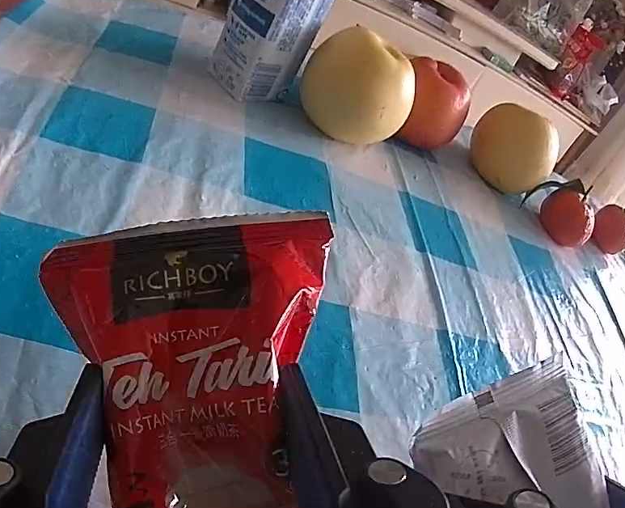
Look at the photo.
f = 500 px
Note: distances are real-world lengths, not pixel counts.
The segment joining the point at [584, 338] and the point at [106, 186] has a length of 350 mm.
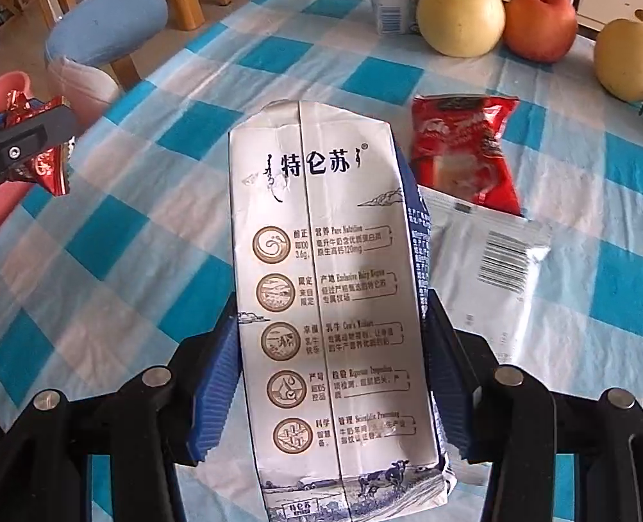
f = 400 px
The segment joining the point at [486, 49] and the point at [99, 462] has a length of 420 mm.
